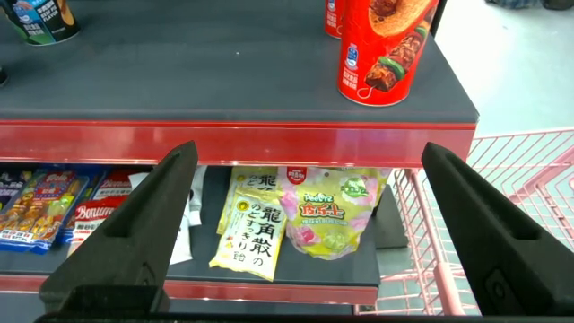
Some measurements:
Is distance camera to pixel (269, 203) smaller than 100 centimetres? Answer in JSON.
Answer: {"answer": true}
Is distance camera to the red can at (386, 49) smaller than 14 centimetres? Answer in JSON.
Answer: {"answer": false}
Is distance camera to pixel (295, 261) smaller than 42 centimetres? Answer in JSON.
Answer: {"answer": false}
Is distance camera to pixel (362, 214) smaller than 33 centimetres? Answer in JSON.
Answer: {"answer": false}
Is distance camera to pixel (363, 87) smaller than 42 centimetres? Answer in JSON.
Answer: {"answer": true}
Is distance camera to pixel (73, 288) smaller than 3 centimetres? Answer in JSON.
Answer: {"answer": false}
